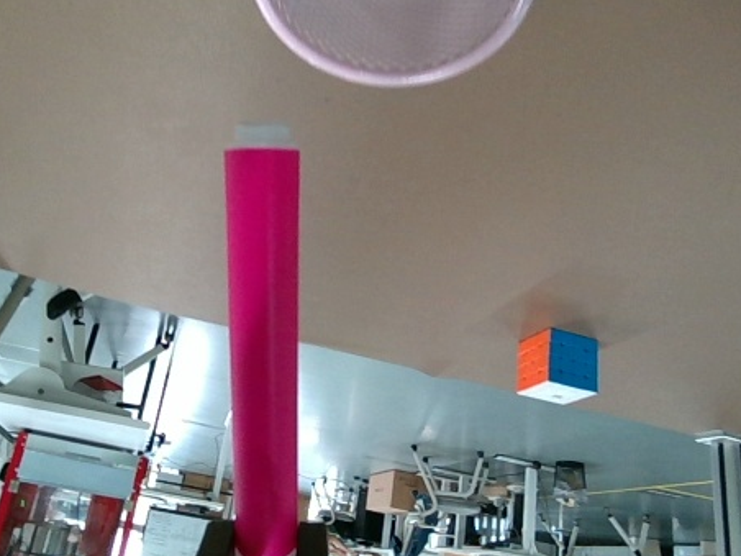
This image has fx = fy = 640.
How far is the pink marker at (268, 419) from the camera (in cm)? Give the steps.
Real span ≈ 1.3 cm
Edge pixels: (231, 419), (297, 419)
Span in the image = 297 − 231 = 66 px
Distance = focal length × real span / span in the image = 640 × 1.3 / 66 = 12.6 cm
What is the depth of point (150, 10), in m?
0.344
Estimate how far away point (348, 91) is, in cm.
38.0
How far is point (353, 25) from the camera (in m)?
0.235
